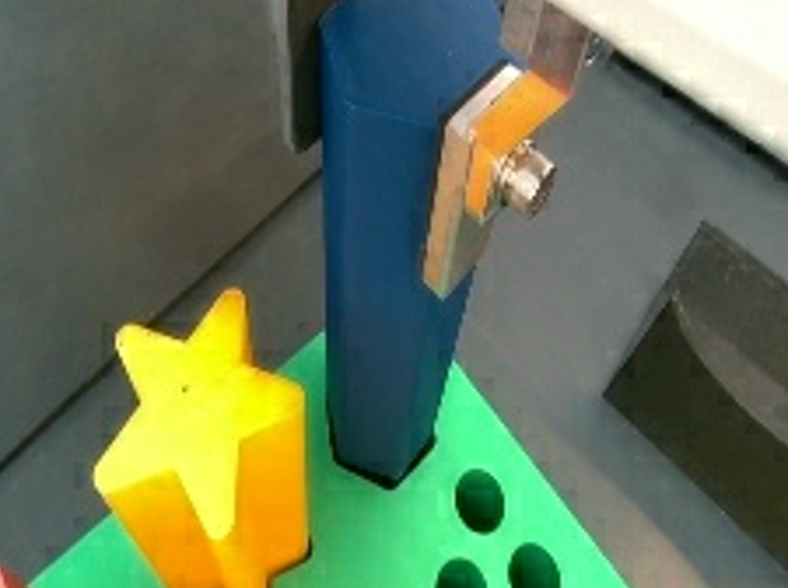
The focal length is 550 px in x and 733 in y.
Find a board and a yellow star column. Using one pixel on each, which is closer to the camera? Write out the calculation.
Board: at (520, 495), depth ≈ 24.1 cm
Yellow star column: at (218, 488), depth ≈ 13.4 cm
Comparison: 13.4 < 24.1
Closer to the camera: yellow star column
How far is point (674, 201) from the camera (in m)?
0.40
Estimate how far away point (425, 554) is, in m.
0.23
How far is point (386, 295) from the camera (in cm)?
16.3
